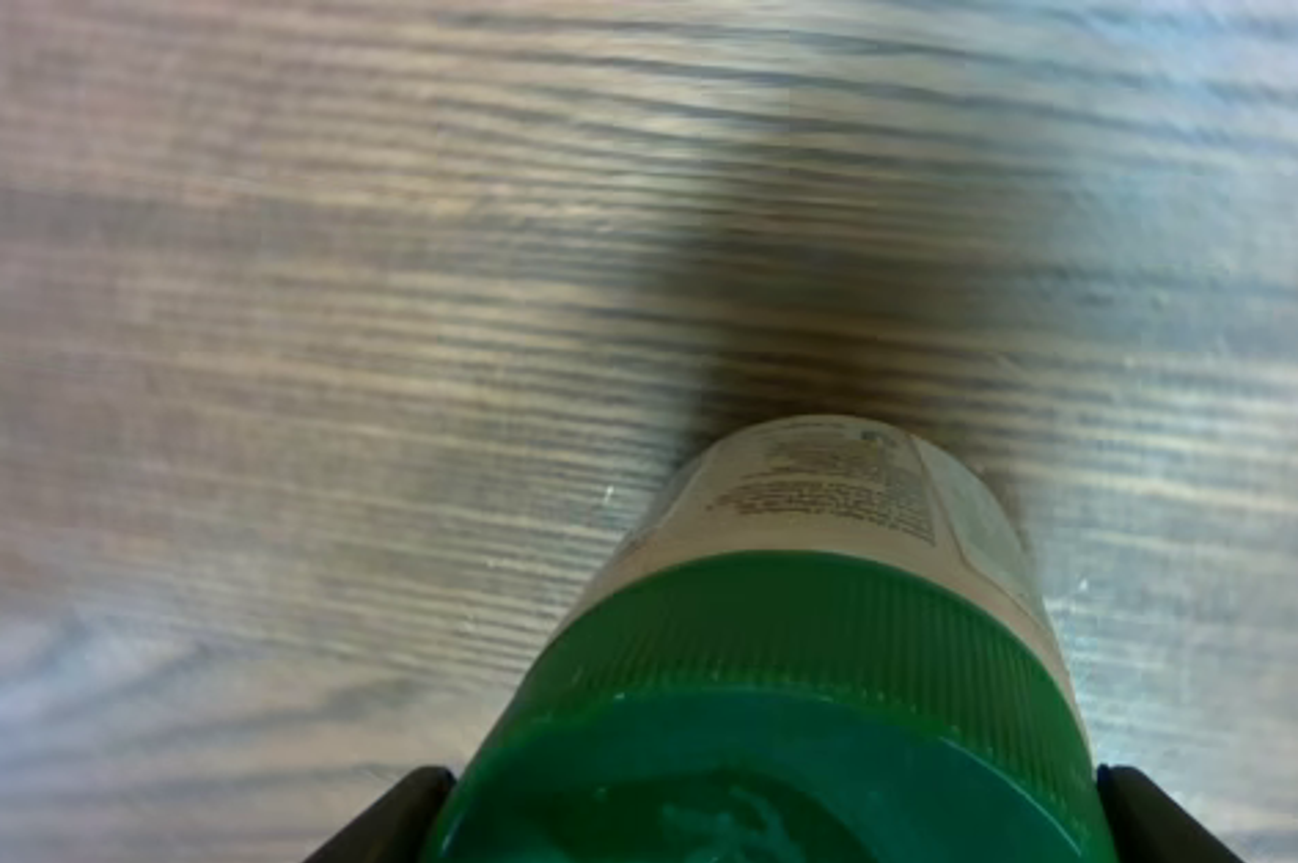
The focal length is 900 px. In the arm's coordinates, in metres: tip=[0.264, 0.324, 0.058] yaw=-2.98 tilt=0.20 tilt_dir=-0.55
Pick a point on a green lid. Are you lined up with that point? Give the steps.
Green lid: pixel (774, 801)
Going straight down, the gripper lands at: (779, 818)
Offset right in the picture ≈ 0.003 m
Offset up in the picture ≈ 0.018 m
Picture right, in the arm's axes = (cos(yaw), sin(yaw)) = (cos(-2.98), sin(-2.98)) = (-0.987, -0.161)
Picture up, in the arm's axes = (-sin(yaw), cos(yaw)) = (0.161, -0.987)
Move = offset right * picture right + offset up * picture up = 0.003 * (-0.987, -0.161) + 0.018 * (0.161, -0.987) = (0.000, -0.018) m
Target = tip + move = (0.264, 0.324) + (0.000, -0.018) = (0.264, 0.306) m
Distance to move = sqrt(0.000^2 + (-0.018)^2) = 0.018 m
Lined up (within 0.02 m)? 0.018 < 0.02, so yes
